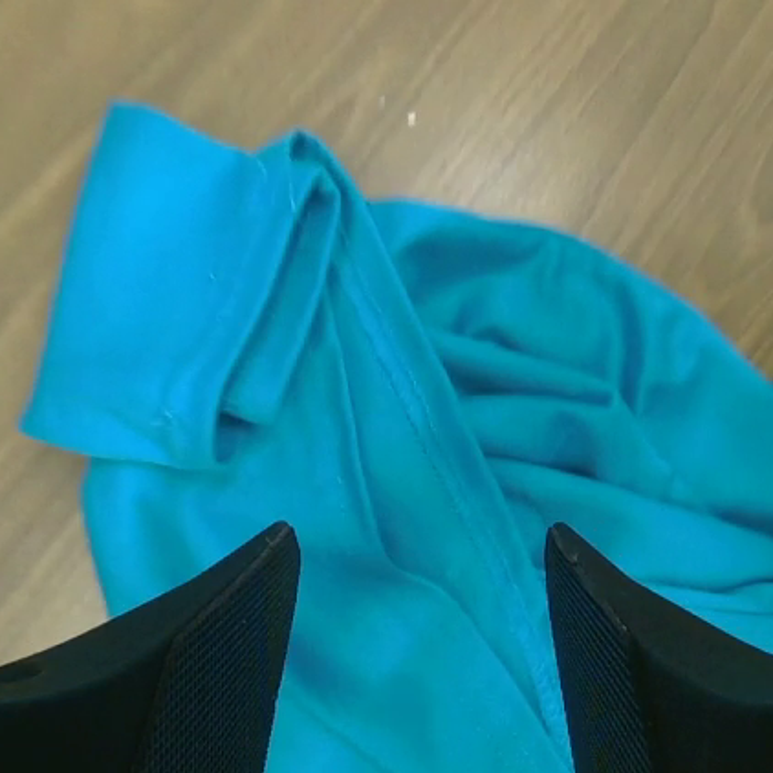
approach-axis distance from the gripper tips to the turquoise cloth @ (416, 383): 6.7cm
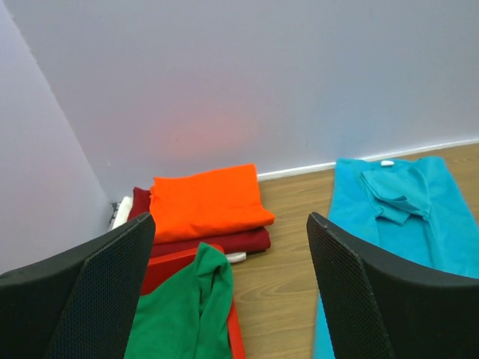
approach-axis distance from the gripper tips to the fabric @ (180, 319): 2.9cm
